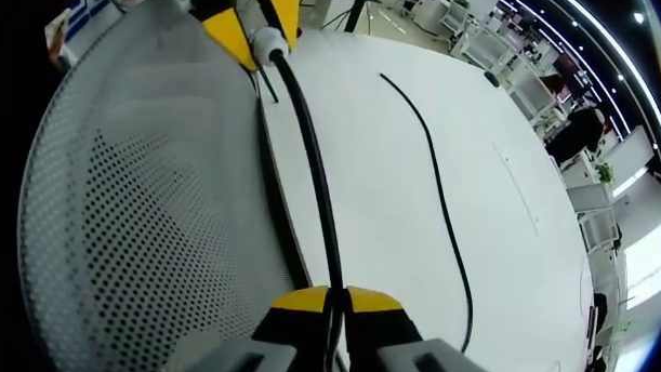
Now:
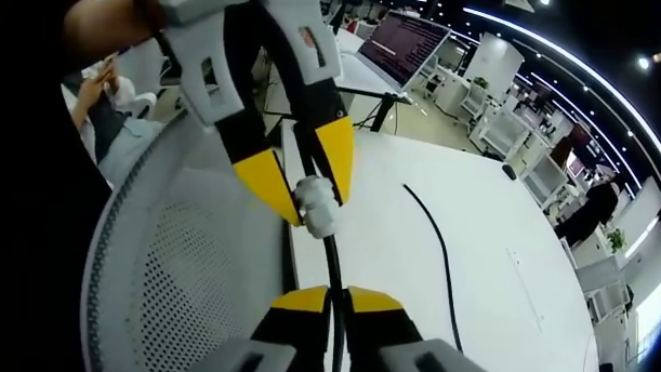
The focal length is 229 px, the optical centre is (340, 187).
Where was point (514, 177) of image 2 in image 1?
[497, 85]
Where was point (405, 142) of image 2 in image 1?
[380, 41]
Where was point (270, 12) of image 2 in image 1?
moved
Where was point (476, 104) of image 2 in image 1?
[457, 21]
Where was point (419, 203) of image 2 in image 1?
[398, 92]
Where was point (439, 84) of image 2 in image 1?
[417, 3]
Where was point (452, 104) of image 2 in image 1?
[431, 21]
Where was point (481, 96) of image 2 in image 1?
[462, 15]
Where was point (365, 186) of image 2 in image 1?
[338, 75]
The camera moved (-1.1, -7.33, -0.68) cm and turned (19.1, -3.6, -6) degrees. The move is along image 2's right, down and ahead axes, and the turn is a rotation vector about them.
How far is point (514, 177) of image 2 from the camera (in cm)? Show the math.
Match in image 1: (497, 85)
Lens distortion: too large to triangulate
Depth ≈ 90.3 cm
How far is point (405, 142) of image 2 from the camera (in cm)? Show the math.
Match in image 1: (380, 41)
Lens distortion: too large to triangulate
Depth ≈ 71.3 cm
